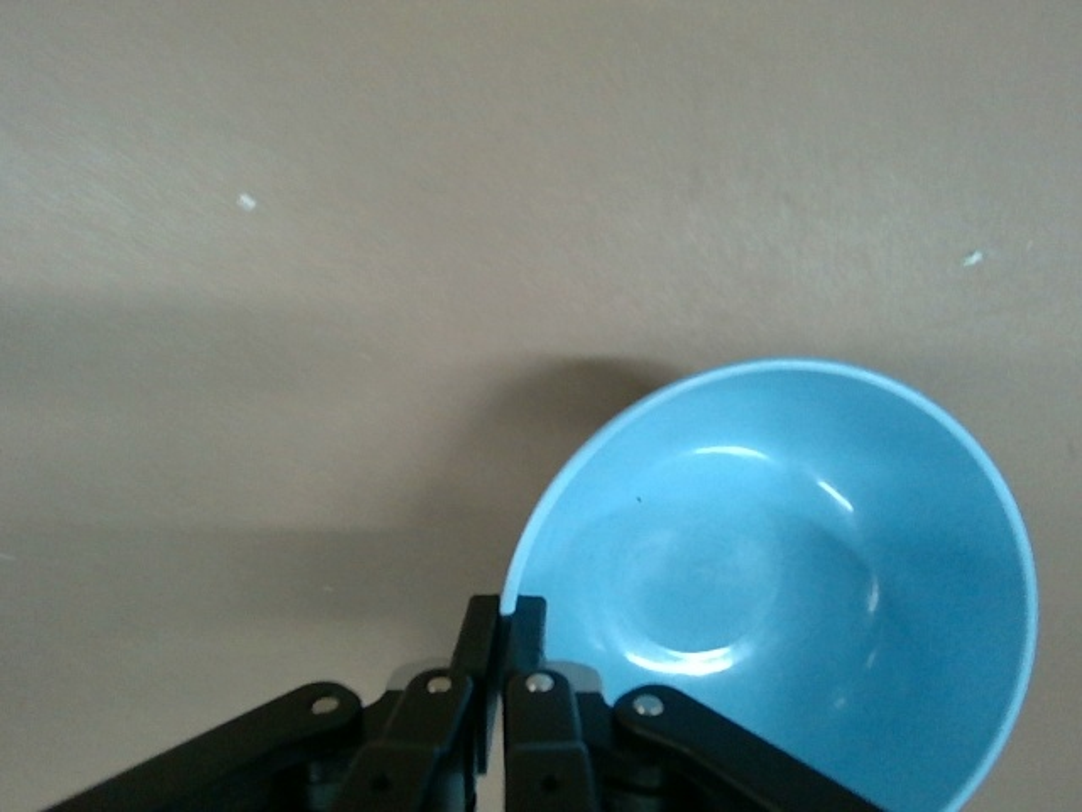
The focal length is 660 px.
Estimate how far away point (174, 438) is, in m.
0.20
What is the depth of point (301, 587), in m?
0.22
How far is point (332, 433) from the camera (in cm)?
20.7
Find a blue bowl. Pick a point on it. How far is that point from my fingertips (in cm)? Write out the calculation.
Where the fingertips would meet: at (505, 661), depth: about 16.4 cm
Blue bowl: at (783, 542), depth: about 19.1 cm
Forward = object depth - fingertip depth = 19.1 - 16.4 = 2.7 cm
Right of the fingertips: about 8.0 cm
Down from the fingertips: about -2.5 cm
Straight-line distance = sqrt(forward^2 + right^2 + down^2) = sqrt(2.7^2 + 8.0^2 + (-2.5)^2) = 8.8 cm
